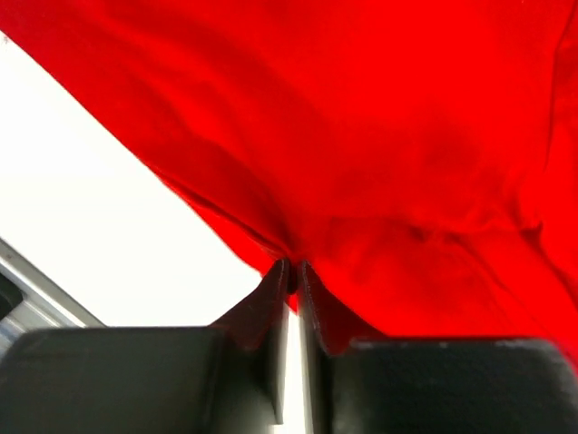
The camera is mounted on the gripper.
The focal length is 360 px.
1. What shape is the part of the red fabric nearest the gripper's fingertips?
A pointed corner
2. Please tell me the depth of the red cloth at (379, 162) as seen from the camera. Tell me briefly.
I'd estimate 16.0 cm.
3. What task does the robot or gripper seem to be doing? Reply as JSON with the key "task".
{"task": "handling a piece of cloth"}
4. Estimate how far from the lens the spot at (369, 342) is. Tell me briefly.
I'd say 3.4 cm.
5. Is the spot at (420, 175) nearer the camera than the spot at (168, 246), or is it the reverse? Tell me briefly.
The spot at (420, 175), it seems.
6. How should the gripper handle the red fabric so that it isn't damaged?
Pinch gently and avoid snagging
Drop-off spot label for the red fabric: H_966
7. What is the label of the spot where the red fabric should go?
The red fabric should go to the spot labelled H_966.
